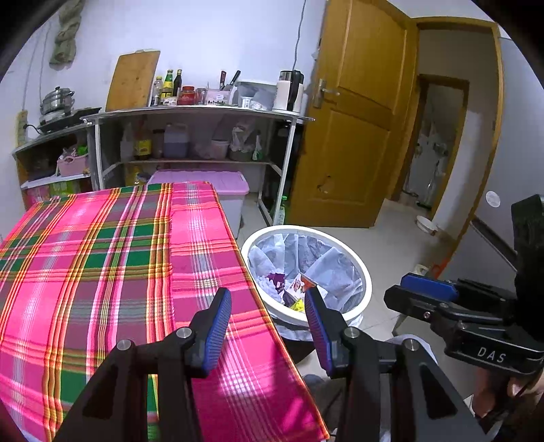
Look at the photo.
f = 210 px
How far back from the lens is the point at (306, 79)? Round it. 1.15m.
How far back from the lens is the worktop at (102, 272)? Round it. 0.22m.
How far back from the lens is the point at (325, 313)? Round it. 0.09m.
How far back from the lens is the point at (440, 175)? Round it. 2.55m.
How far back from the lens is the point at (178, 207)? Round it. 0.39m.
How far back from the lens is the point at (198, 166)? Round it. 1.22m.
